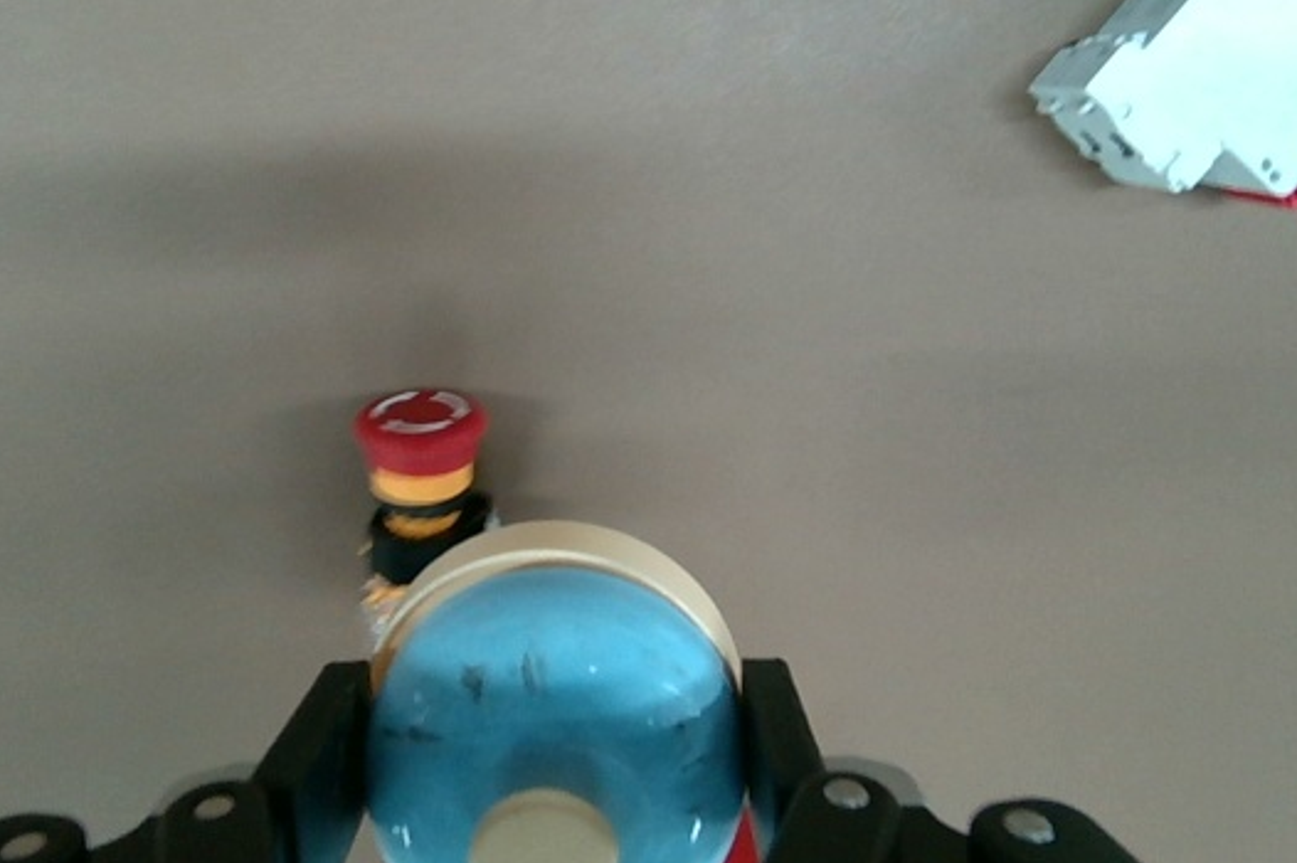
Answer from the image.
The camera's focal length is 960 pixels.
the red button width across ... 3.6 cm.
range to the red button ... 27.4 cm.
